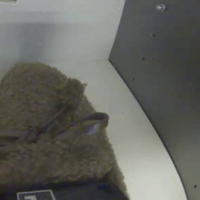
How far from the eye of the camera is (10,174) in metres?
0.09

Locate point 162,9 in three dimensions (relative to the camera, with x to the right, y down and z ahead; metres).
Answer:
(0.063, -0.083, 0.182)

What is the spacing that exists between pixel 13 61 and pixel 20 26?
0.165 feet

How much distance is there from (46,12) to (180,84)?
145mm

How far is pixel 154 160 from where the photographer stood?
204mm

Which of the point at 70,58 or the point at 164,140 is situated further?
the point at 70,58

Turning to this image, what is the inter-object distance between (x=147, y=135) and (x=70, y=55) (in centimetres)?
13.4

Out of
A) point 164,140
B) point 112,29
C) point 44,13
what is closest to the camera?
point 44,13

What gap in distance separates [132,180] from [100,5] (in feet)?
0.62

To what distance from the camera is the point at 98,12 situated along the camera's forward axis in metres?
0.22

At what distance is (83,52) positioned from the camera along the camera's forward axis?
257mm

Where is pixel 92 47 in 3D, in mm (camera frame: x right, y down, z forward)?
(-7, -69, 257)

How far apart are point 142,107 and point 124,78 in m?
0.05

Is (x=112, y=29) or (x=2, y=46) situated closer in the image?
(x=2, y=46)

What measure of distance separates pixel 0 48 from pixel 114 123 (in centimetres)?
14.3

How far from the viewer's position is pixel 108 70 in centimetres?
27.7

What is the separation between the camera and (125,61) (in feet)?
0.84

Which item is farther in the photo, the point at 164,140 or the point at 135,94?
the point at 135,94

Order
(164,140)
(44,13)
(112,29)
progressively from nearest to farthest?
(44,13), (164,140), (112,29)

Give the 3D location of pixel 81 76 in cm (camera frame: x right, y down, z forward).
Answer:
(-2.1, -3.1, 25.8)

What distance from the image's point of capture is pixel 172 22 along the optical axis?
0.582 ft

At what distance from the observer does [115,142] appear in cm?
20.8

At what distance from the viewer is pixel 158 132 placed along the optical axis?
223 millimetres
